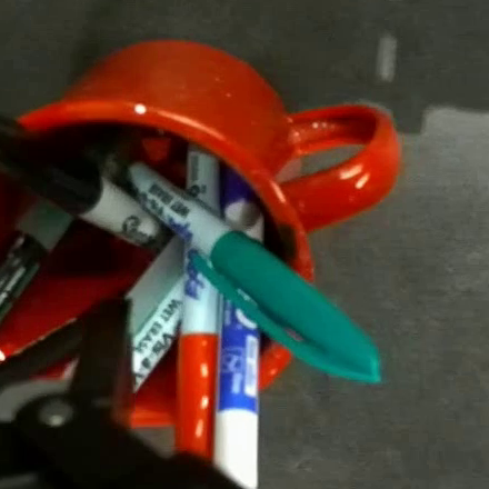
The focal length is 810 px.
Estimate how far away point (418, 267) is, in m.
0.277
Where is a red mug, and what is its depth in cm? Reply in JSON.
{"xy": [203, 101], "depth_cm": 18.7}
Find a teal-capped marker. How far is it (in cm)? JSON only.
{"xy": [263, 277], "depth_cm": 17.0}
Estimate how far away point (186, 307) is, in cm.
18.2
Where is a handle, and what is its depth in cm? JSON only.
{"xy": [332, 193], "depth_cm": 19.0}
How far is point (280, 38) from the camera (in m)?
0.248
